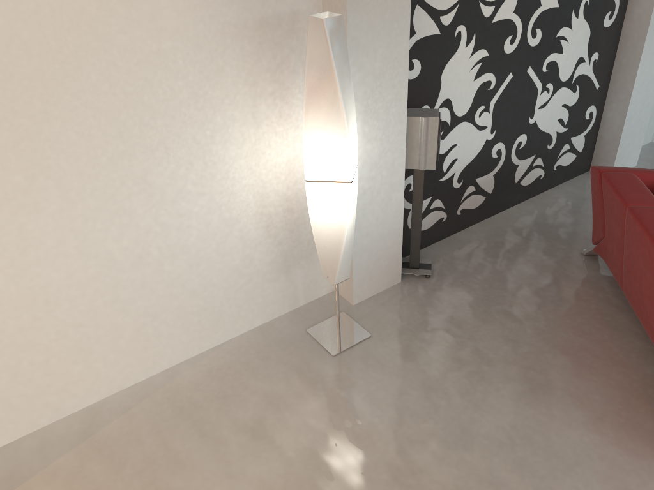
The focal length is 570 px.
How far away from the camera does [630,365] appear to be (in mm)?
3038

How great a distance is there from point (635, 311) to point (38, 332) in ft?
10.1

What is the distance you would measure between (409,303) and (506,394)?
87 cm

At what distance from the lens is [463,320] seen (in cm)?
340

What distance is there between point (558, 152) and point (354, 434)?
305 cm

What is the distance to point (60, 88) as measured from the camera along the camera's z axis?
7.35 feet

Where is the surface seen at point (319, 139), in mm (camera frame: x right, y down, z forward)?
(-34, -482, 2584)

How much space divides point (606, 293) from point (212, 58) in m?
2.74

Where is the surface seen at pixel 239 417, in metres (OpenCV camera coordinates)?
(-0.44, 0.87, 2.85)

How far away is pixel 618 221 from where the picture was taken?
3162 mm

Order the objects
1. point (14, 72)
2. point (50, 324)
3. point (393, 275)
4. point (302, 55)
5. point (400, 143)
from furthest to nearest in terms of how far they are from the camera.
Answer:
point (393, 275) → point (400, 143) → point (302, 55) → point (50, 324) → point (14, 72)

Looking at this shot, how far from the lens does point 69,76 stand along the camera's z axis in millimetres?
2241

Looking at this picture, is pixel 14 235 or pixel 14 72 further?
pixel 14 235

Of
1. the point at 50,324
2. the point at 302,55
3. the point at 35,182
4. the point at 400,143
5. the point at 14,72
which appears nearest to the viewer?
the point at 14,72

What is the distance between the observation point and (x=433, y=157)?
10.9ft

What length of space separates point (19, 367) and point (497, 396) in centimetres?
233

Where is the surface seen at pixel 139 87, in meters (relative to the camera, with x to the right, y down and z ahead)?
(-0.80, -0.68, 2.42)

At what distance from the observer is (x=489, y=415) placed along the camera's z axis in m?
2.80

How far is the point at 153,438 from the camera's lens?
2764mm

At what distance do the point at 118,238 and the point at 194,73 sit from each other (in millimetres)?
842

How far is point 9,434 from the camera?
276cm

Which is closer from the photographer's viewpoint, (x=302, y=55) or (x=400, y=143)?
(x=302, y=55)

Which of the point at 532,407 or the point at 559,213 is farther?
the point at 559,213
